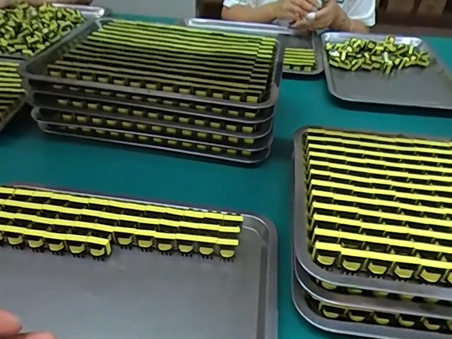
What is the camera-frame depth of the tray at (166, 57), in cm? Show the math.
Edges: (21, 65), (276, 98)
Real size across the line of sight ≈ 43.5 cm
Apparent size = √((276 - 21)² + (98 - 65)²) = 257 px
Focal length ≈ 370 px
Depth = focal length × real size / apparent size = 370 × 43.5 / 257 = 62.6 cm
